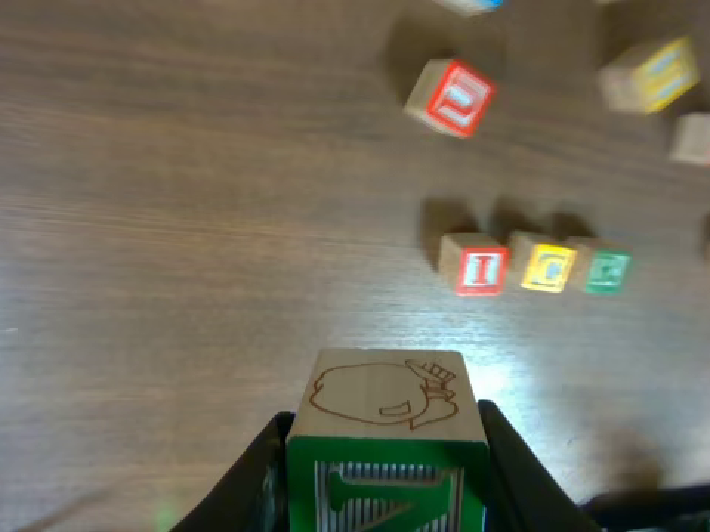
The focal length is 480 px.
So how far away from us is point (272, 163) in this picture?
262 mm
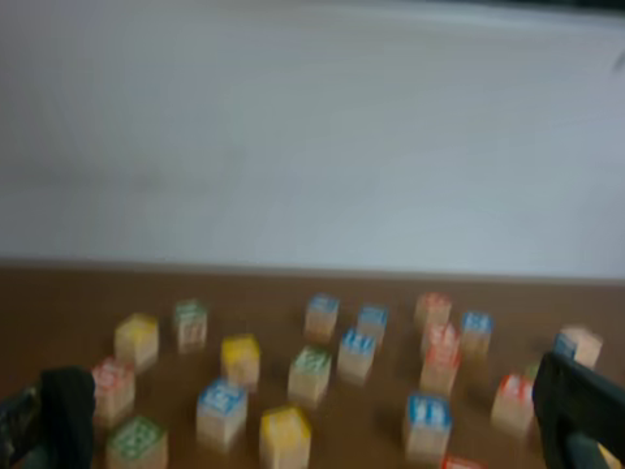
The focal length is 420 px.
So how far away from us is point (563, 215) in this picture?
665 mm
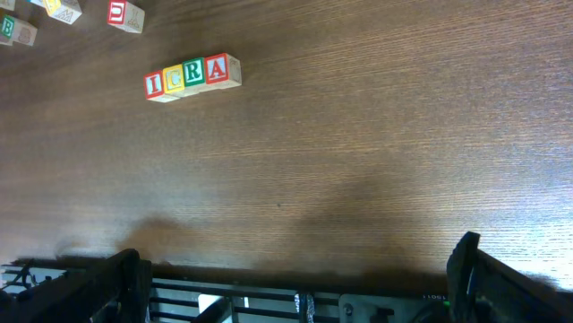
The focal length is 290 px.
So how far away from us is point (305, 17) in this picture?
316 mm
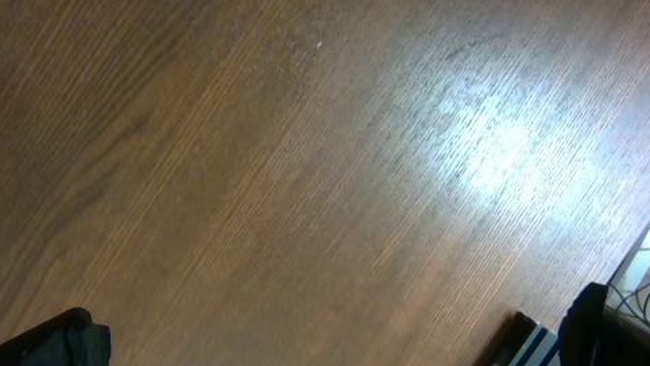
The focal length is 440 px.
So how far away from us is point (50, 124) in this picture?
248 mm
